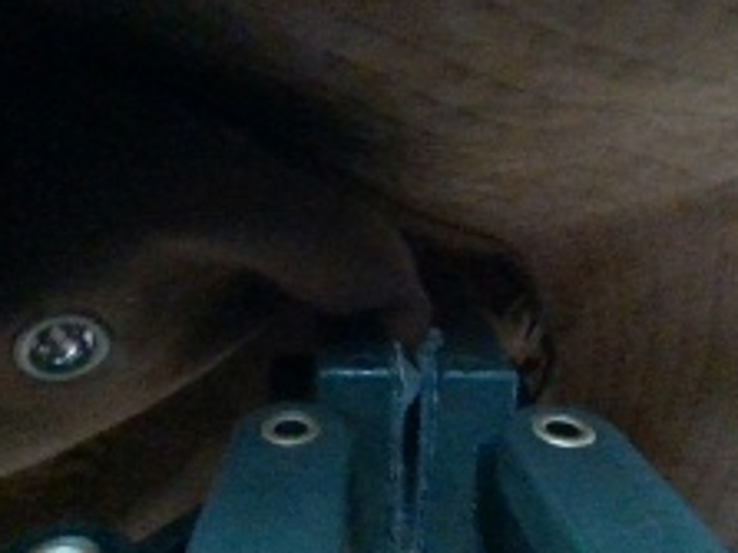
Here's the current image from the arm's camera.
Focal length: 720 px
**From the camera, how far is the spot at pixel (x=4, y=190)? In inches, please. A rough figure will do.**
4 in.

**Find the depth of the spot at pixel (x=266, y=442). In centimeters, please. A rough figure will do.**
7 cm.

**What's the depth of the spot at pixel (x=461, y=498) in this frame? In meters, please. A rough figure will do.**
0.09 m.

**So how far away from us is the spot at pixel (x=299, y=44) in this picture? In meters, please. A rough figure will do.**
0.10 m.

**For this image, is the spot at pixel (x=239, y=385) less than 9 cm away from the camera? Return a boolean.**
False

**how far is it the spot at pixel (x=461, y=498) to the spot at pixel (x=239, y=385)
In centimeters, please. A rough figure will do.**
5 cm.

